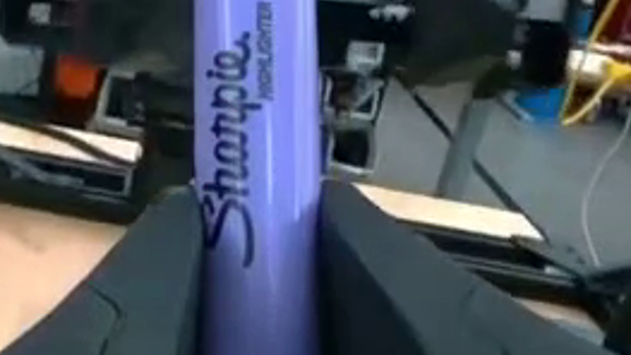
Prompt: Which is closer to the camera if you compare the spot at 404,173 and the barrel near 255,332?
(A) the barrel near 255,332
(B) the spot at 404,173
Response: (A)

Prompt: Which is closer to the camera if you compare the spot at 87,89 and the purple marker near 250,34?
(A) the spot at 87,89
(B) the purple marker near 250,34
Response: (B)

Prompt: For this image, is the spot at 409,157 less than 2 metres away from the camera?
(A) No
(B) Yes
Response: (A)

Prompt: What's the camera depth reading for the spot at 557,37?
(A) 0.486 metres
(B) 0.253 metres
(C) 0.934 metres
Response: (B)

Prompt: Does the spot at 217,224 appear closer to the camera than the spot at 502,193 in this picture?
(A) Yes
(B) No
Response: (A)

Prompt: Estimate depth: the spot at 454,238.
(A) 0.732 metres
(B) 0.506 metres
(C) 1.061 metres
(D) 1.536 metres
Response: (A)

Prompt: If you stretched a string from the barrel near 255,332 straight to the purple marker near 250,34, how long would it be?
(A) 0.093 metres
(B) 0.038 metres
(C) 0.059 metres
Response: (B)

